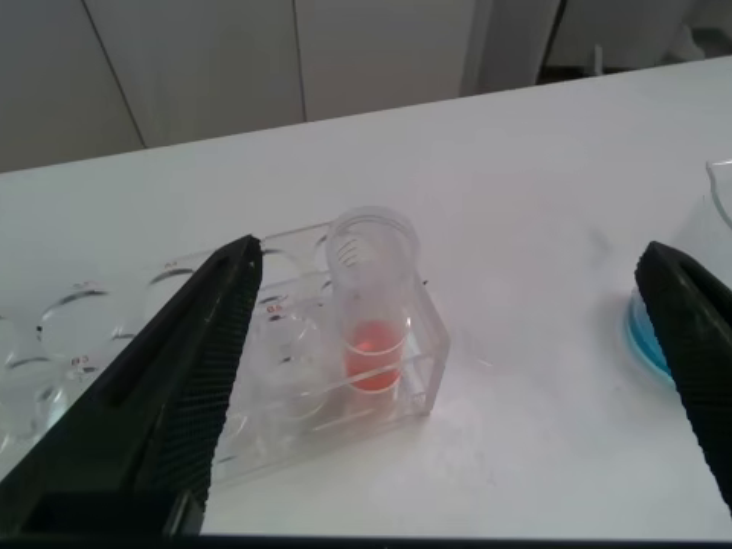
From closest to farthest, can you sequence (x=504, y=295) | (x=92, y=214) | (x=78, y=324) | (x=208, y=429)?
(x=208, y=429)
(x=78, y=324)
(x=504, y=295)
(x=92, y=214)

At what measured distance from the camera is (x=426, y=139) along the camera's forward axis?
1.237ft

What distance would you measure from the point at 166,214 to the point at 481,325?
0.702 feet

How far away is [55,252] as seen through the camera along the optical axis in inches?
12.33

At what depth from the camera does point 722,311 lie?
90mm

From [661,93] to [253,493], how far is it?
457mm

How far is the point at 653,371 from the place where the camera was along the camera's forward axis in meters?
0.262

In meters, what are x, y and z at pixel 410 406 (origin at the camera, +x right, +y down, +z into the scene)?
(0.023, 0.065, 0.244)

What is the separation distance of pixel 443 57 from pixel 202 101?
1.886ft

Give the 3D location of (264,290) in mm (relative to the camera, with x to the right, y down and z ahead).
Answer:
(-43, 7, 214)

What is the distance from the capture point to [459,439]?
0.241 meters

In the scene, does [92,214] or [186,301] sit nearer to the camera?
[186,301]

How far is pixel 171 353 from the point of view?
0.086 m

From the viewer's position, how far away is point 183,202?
338 mm

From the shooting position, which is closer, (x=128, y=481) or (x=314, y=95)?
(x=128, y=481)

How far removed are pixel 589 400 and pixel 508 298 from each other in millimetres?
73

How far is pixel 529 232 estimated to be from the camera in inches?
12.72

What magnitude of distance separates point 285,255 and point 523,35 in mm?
1162

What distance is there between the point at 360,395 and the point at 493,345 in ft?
0.290

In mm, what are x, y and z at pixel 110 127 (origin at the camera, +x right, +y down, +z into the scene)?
(-575, -333, 1154)

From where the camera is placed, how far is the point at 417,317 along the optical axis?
20.1 centimetres

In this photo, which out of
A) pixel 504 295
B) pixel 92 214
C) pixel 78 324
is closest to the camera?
pixel 78 324

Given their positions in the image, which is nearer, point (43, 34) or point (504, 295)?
point (504, 295)
